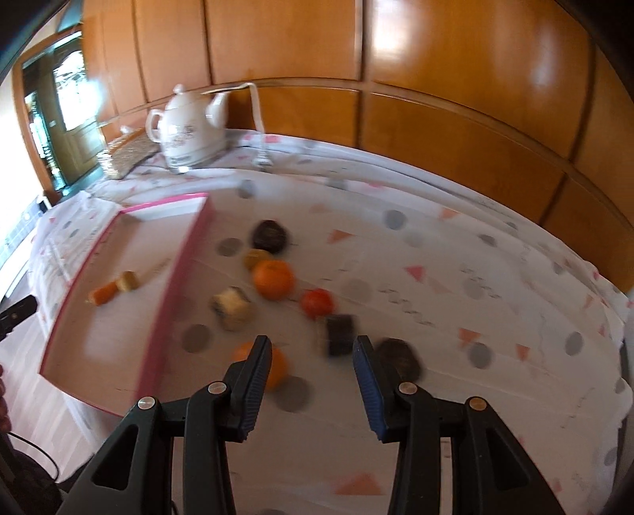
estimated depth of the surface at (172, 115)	35.8 cm
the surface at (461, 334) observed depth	21.3 cm
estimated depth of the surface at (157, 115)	39.9 cm
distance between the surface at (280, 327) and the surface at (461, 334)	18.4 cm
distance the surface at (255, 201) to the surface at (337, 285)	18.5 cm
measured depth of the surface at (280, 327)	22.1 cm
